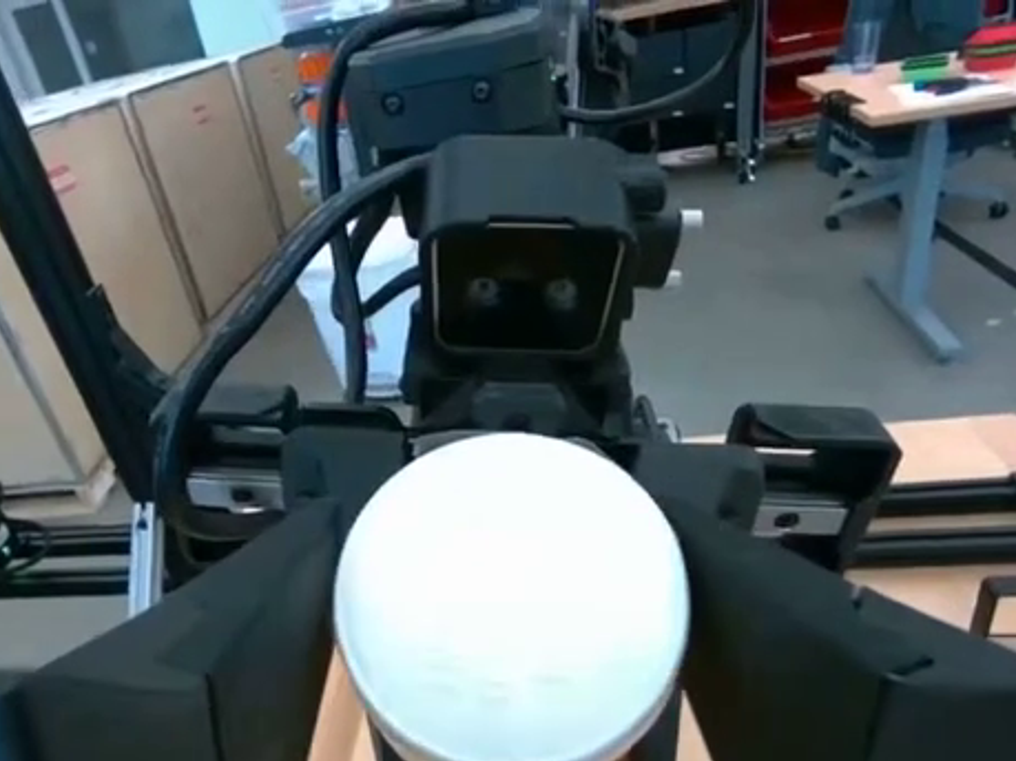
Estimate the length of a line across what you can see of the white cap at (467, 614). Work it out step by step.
Actual span ≈ 4.3 cm
Edges: (335, 614), (689, 614)
Span in the image = 689 − 335 = 354 px
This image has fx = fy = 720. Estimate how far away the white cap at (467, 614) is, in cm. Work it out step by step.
Distance from the camera = focal length × actual span ÷ span in the image = 720 × 4.3 ÷ 354 = 8.7 cm
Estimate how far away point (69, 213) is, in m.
2.29
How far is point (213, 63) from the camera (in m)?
3.41
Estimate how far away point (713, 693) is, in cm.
8.5
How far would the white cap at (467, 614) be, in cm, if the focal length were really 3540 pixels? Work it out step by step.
Distance from the camera = focal length × actual span ÷ span in the image = 3540 × 4.3 ÷ 354 = 43.0 cm
